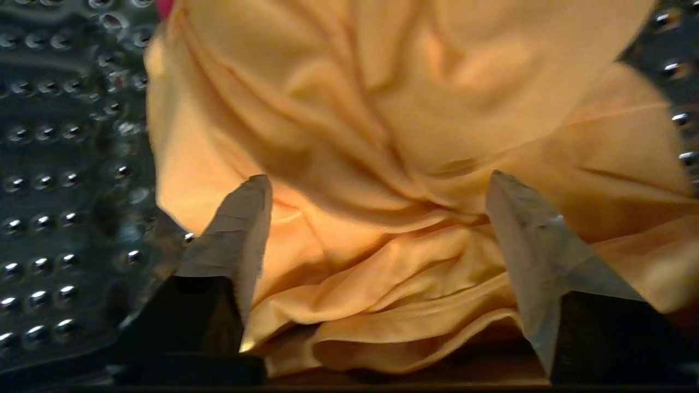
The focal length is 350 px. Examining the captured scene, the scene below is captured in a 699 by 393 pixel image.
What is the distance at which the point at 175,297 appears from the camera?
7.5 cm

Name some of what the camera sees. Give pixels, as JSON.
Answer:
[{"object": "yellow-orange garment", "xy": [381, 119]}, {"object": "drum", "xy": [60, 179]}]
